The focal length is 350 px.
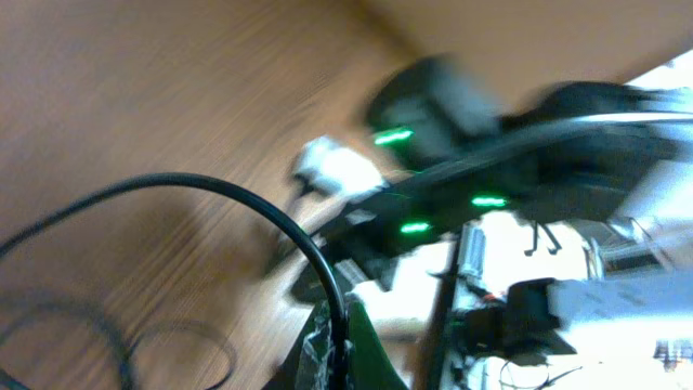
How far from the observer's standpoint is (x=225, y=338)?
333 mm

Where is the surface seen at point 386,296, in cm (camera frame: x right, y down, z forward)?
(5.1, 13.3, 46.3)

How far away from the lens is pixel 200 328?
1.063ft

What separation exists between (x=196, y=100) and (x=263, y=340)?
284 mm

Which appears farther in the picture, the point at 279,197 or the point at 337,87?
the point at 337,87

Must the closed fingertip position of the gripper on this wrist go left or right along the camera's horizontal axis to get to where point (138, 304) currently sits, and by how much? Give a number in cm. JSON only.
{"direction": "left", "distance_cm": 18.1}

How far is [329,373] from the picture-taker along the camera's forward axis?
6.1cm

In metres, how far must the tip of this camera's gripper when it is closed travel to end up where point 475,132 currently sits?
0.162

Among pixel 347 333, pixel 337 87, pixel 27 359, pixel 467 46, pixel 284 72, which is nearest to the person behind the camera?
pixel 347 333

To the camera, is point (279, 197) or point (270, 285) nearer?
point (270, 285)

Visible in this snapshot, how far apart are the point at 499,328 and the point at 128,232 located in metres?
0.413

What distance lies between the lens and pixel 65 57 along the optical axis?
0.351 m

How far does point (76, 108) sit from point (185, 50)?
0.152 m

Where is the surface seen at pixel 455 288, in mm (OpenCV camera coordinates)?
(158, 136, 514)

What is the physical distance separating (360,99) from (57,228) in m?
0.449

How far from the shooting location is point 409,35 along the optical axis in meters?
0.769

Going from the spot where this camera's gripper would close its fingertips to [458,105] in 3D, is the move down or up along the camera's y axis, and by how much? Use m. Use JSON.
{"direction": "up", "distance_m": 0.087}

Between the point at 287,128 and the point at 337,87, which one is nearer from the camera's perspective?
the point at 287,128

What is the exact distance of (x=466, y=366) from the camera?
0.450 meters

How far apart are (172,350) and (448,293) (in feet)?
1.245

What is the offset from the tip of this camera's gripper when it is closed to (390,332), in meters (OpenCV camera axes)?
(0.055, 0.139, 0.350)

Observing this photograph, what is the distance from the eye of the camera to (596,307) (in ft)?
1.100

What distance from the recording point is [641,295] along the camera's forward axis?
31.6 cm

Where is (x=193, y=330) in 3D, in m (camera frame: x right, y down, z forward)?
(-0.141, 0.124, 0.320)

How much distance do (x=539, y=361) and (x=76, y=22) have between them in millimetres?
630

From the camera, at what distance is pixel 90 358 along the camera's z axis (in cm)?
27.2

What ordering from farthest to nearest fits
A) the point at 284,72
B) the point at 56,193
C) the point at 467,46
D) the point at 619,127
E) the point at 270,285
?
1. the point at 467,46
2. the point at 284,72
3. the point at 270,285
4. the point at 56,193
5. the point at 619,127
